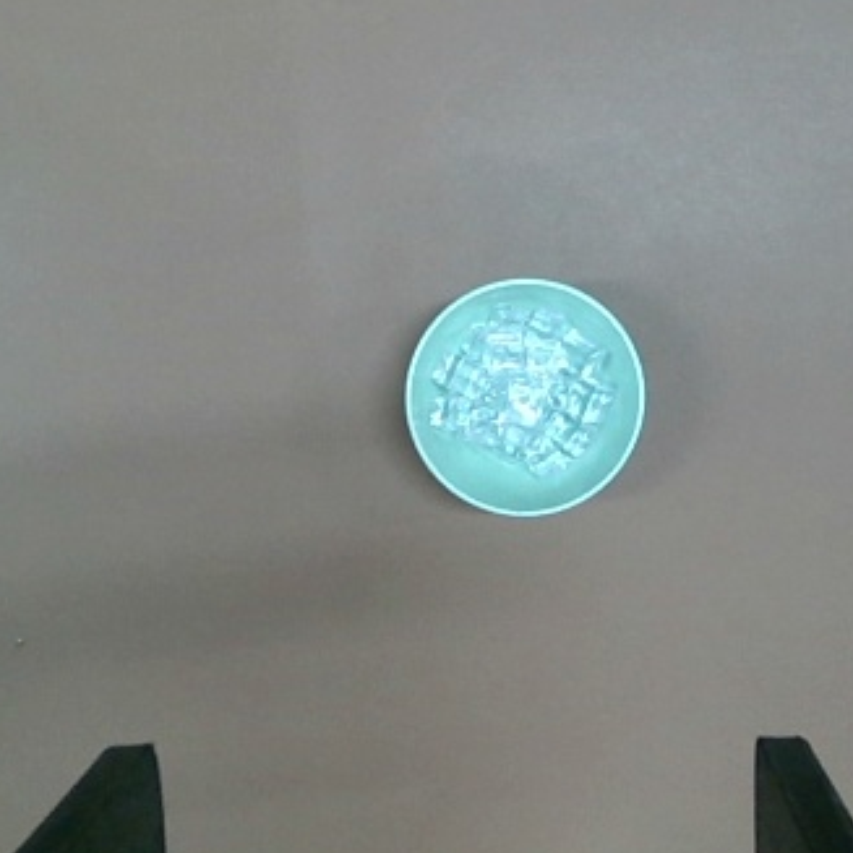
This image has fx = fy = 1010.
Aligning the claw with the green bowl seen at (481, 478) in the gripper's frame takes 1.1 centimetres to the left and 4.0 centimetres down.
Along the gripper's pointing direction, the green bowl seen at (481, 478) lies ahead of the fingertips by 42.9 centimetres.
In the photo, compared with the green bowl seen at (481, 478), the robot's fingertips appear lower.
